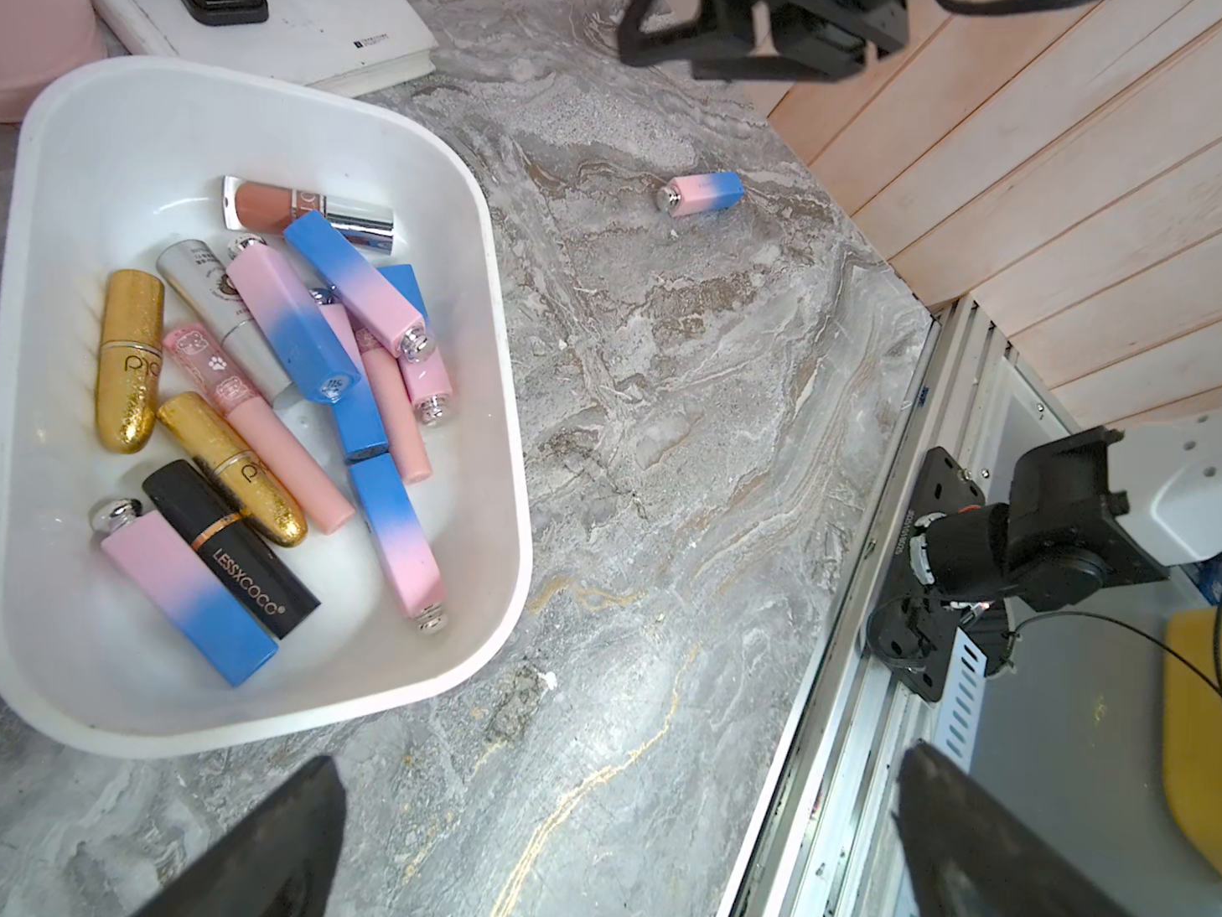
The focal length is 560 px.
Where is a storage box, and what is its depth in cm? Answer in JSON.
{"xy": [142, 128], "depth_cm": 22.9}
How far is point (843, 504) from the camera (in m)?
0.430
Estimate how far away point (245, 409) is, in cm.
24.0
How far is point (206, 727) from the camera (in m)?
0.178
